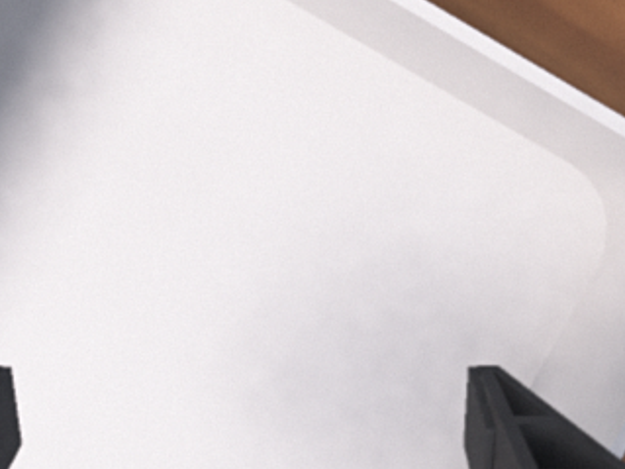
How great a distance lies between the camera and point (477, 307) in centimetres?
25.2

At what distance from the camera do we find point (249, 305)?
24.5cm

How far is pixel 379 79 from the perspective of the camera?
0.245 m

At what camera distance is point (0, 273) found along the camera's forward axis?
0.237m

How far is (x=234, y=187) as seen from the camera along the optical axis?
9.56 inches

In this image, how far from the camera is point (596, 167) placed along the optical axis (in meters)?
0.239

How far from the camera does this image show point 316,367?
0.248 m

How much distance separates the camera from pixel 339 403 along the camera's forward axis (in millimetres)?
249

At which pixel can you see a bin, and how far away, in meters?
(185,332), 0.243 meters
